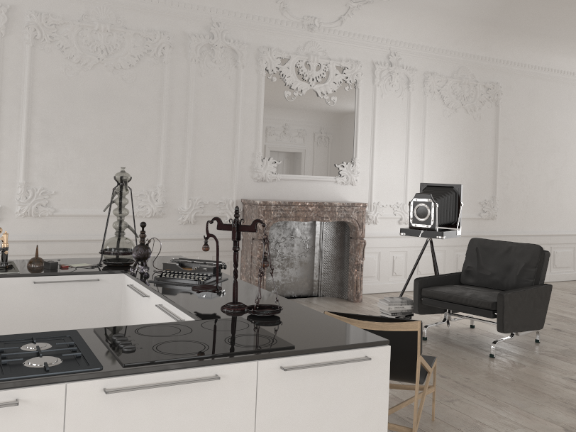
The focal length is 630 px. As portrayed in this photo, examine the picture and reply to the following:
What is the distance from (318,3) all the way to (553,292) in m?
5.37

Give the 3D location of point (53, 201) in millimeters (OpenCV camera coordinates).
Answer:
(-2429, -153, 6605)

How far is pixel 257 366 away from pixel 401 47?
705cm

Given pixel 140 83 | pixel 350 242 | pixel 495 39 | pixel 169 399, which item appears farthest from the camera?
pixel 495 39

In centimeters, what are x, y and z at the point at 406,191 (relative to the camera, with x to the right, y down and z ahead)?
(165, -34, 868)

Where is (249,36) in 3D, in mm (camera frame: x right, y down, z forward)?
(-469, -2168, 7458)

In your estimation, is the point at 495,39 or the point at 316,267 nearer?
the point at 316,267

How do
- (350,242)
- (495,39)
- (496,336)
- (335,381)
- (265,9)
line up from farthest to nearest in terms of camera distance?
(495,39), (350,242), (265,9), (496,336), (335,381)

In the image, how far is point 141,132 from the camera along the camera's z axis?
6960mm

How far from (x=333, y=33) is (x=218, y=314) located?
589 centimetres

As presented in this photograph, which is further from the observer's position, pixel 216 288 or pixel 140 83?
pixel 140 83

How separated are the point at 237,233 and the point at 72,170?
13.8 feet

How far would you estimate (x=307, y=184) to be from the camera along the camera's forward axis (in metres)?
7.97

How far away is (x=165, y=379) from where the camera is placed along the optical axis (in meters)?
2.10

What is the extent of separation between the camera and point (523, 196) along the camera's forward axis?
978 cm

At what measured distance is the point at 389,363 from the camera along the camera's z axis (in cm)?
252

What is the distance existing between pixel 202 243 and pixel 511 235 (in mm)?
5026

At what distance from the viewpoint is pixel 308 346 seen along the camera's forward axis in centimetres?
239

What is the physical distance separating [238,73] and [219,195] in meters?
1.47

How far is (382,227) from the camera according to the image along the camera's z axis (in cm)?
856

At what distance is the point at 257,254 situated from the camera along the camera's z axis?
722 cm

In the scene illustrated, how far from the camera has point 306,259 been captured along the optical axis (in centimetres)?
817

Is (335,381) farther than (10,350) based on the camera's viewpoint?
Yes
